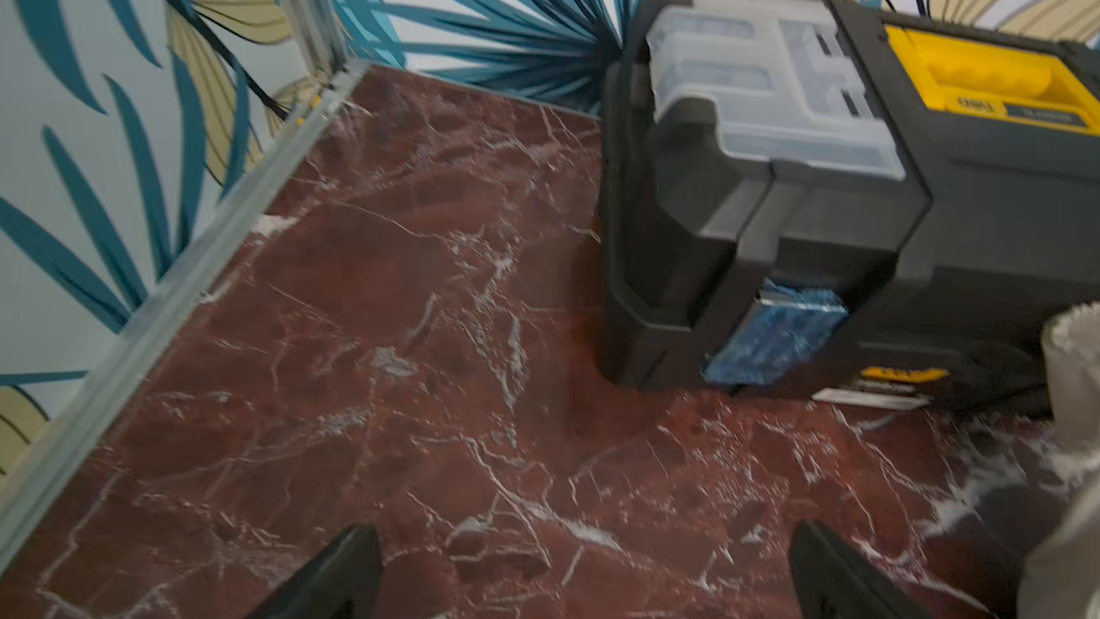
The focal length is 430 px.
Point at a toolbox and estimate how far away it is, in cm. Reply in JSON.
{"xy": [1000, 212], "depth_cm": 18.4}
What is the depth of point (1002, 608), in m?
0.28
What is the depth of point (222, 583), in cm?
22.5
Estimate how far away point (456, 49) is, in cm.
45.5
